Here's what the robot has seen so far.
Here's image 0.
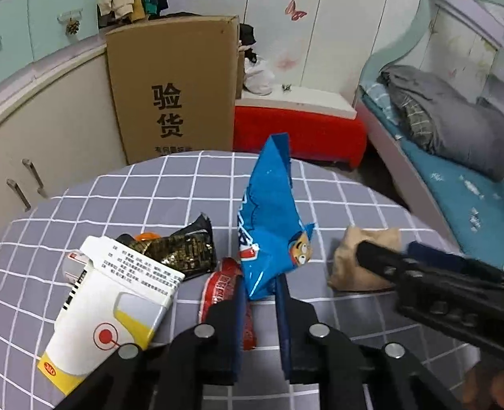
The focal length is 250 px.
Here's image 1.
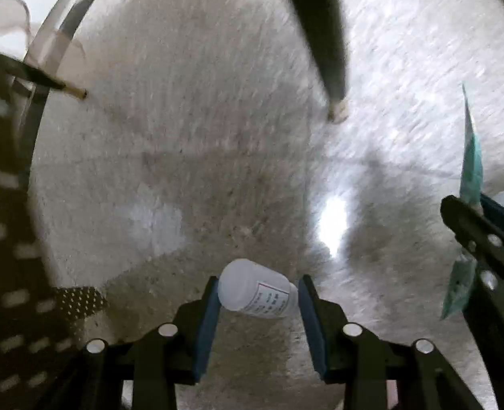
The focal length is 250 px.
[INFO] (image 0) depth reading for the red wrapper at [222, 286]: 14.9 centimeters.
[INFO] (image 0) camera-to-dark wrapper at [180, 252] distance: 16.3 centimeters.
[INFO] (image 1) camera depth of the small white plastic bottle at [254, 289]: 10.4 centimeters.
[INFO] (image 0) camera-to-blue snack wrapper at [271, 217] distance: 12.3 centimeters.
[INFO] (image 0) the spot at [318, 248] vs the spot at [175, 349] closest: The spot at [175, 349].
